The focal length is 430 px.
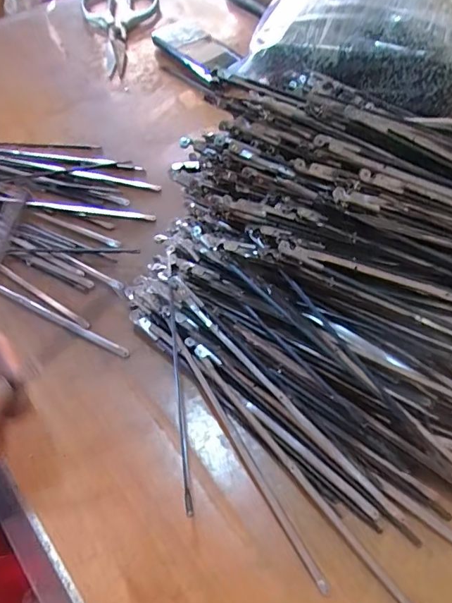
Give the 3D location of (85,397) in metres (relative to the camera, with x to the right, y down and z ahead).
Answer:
(-0.090, 0.062, 0.277)

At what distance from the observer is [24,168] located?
395 millimetres

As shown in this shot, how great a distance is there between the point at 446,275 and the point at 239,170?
0.141 m

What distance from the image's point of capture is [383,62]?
400 mm

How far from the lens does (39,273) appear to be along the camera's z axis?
1.101ft

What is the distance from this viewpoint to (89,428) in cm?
26.2

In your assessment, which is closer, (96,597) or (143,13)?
(96,597)

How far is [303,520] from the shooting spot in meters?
0.235

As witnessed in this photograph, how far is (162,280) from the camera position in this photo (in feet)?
0.967

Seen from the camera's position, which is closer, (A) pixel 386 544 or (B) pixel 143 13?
(A) pixel 386 544

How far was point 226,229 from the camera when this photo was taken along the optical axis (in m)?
0.287

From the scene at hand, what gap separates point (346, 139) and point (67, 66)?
379 millimetres

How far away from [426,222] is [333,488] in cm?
16.2

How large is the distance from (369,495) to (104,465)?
15.1cm

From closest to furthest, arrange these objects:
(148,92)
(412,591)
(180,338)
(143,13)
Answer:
1. (412,591)
2. (180,338)
3. (148,92)
4. (143,13)

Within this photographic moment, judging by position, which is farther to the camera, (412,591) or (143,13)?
(143,13)

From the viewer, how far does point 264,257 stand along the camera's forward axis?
25.4 cm

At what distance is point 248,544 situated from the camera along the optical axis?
0.754ft

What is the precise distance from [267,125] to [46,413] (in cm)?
22.3

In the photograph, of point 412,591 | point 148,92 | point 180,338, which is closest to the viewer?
point 412,591

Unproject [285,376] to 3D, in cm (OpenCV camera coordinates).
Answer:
(3.6, 4.6, 26.2)

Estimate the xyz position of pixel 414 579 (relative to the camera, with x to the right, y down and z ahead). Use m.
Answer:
(0.097, 0.142, 0.219)

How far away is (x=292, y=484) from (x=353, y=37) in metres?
0.387
